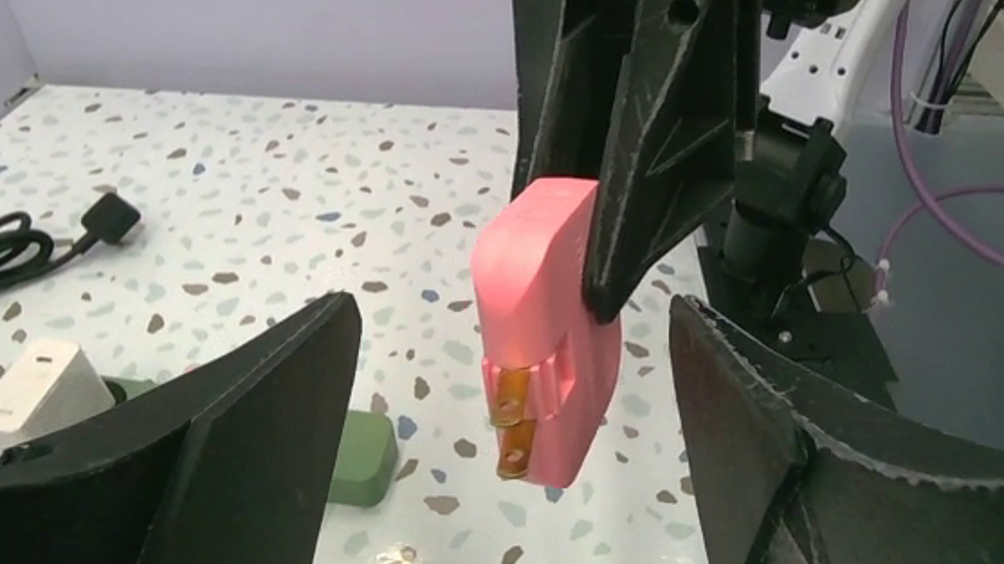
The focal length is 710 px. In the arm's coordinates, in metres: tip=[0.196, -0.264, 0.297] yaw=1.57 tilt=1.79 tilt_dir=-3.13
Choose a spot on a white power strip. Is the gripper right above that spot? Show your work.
White power strip: pixel (53, 388)
Where the gripper would land: (511, 307)
Gap right in the picture ≈ -0.247 m
Gap up in the picture ≈ 0.134 m (as if seen from straight overhead; perspective puts the point's pixel below the landing spot)
Picture right, in the arm's axes = (cos(yaw), sin(yaw)) = (cos(1.57), sin(1.57)) = (0.001, 1.000)
Picture up, in the arm's axes = (-sin(yaw), cos(yaw)) = (-1.000, 0.001)
Move = gap right × picture right + gap up × picture up = -0.247 × (0.001, 1.000) + 0.134 × (-1.000, 0.001) = (-0.134, -0.247) m
Target = tip + move = (0.196, -0.264) + (-0.134, -0.247) = (0.062, -0.511) m
Distance to move = √((-0.134)² + (-0.247)²) = 0.281 m
Lined up (within 0.02 m)? 0.281 ≥ 0.02, so no
